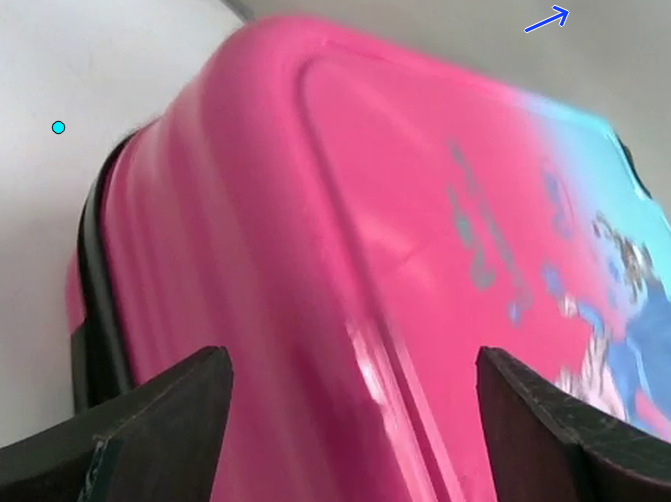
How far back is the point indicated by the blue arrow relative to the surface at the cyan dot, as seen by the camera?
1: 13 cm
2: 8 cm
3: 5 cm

1

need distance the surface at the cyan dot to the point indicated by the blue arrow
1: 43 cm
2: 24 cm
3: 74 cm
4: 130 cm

1

